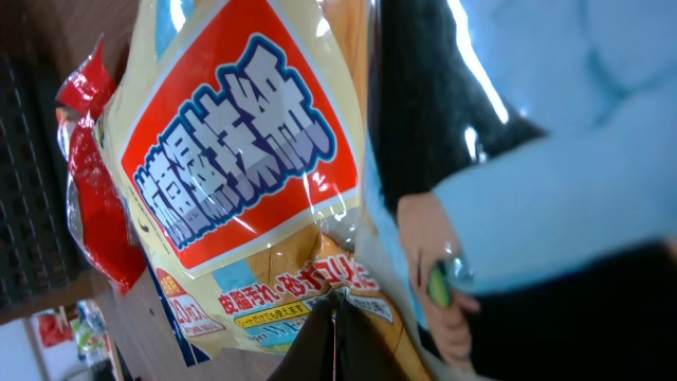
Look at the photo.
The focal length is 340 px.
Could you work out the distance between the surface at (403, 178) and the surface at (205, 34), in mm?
It comes to 55 mm.
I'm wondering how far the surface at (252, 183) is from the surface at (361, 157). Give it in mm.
Best guess: 30 mm.
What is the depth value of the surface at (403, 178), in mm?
The surface at (403, 178) sits about 65 mm away.
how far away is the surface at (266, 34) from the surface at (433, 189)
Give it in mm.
Straight line: 46 mm.
